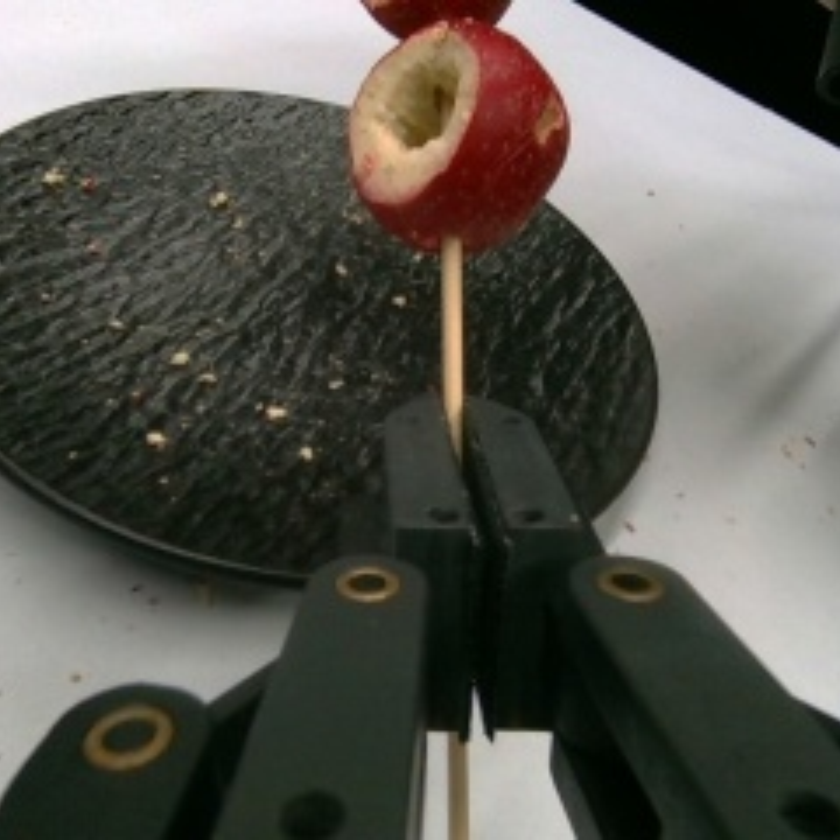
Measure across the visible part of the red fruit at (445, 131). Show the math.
Real span ≈ 2.9 cm
Opposite edges: (364, 82), (544, 190)
Span in the image = √((544 - 364)² + (190 - 82)²) = 210 px
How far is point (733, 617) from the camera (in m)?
0.196
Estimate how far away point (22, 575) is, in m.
0.160
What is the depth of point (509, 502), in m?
0.082
